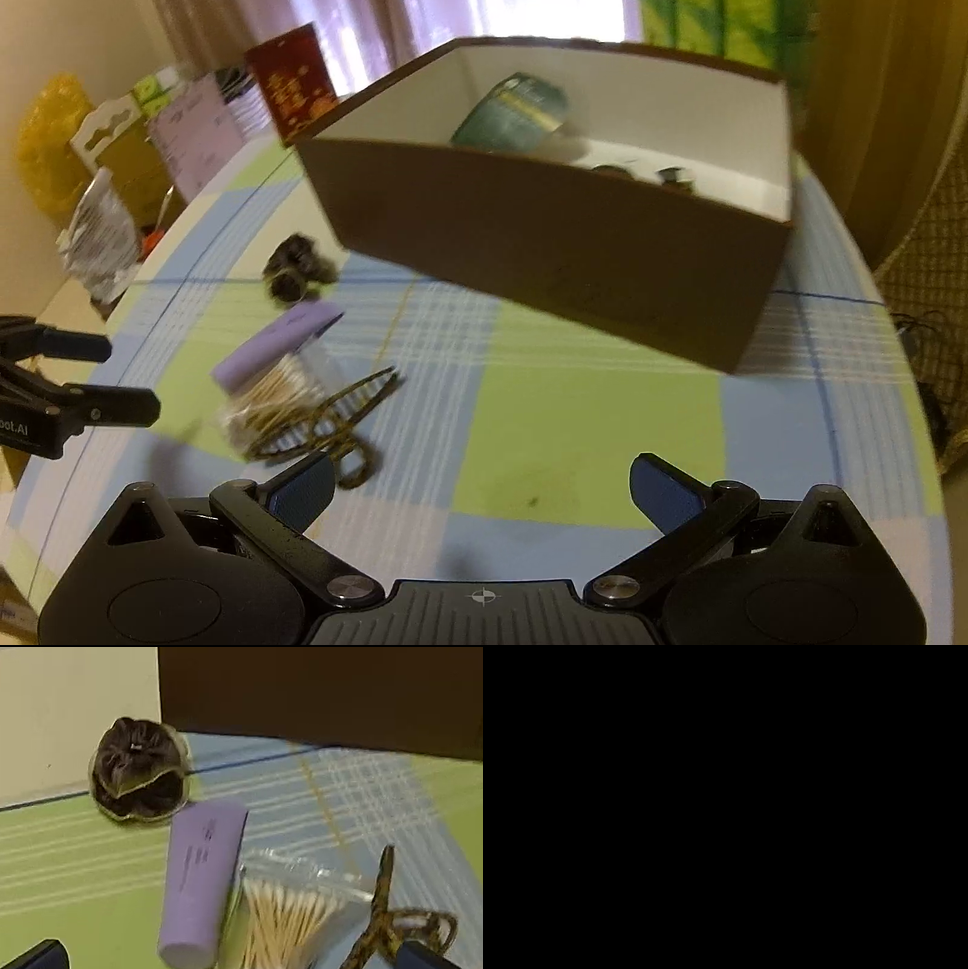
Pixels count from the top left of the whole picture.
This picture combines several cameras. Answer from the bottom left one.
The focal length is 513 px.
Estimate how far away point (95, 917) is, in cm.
25.8
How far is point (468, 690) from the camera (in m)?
0.287
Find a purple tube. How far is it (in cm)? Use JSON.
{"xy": [202, 884], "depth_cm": 24.8}
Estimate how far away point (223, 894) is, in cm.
25.0
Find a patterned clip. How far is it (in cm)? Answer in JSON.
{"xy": [372, 933], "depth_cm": 24.0}
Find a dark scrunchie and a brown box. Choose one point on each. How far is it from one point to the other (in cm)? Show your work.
Dark scrunchie: pixel (139, 769), depth ~ 27.3 cm
Brown box: pixel (380, 686), depth ~ 29.1 cm
Gap across the image ~ 14.8 cm
Depth gap = 29.1 - 27.3 = 1.8 cm
Total distance = sqrt(gap across the image**2 + depth gap**2) = sqrt(14.8**2 + 1.8**2) = 14.9 cm
